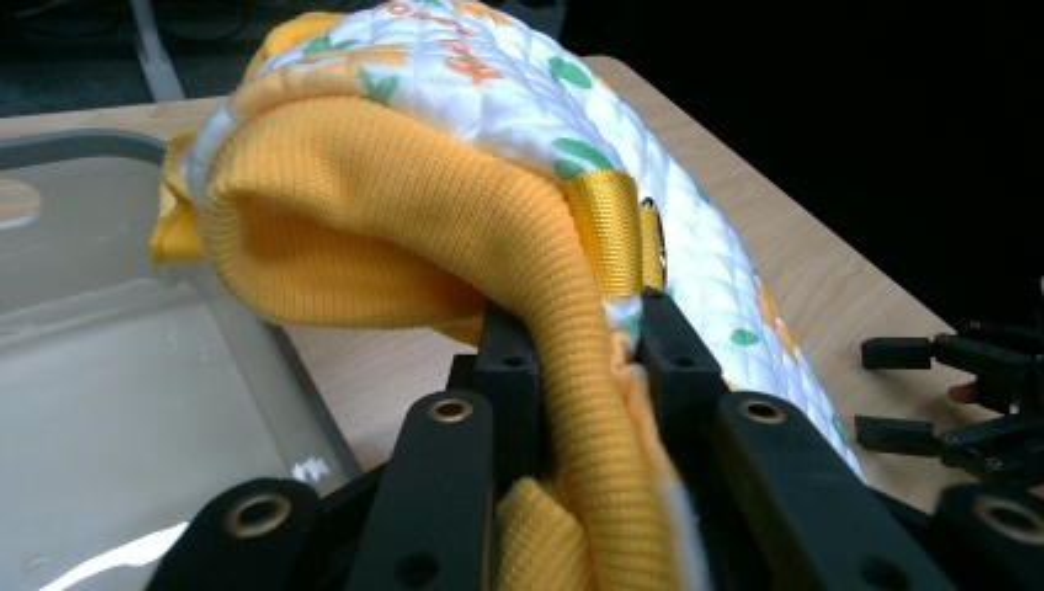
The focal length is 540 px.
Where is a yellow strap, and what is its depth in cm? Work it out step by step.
Position in the image: (611, 227)
Endpoints: (593, 170), (634, 294)
Span in the image = √((634 − 593)² + (294 − 170)²) = 131 px
True span ≈ 2.1 cm
Distance from the camera = focal length × true span ÷ span in the image = 540 × 2.1 ÷ 131 = 8.7 cm
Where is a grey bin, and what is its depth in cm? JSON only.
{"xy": [112, 358], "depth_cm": 24.7}
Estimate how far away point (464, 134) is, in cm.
8.7
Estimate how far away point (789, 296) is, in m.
0.41
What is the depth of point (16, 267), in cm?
23.4
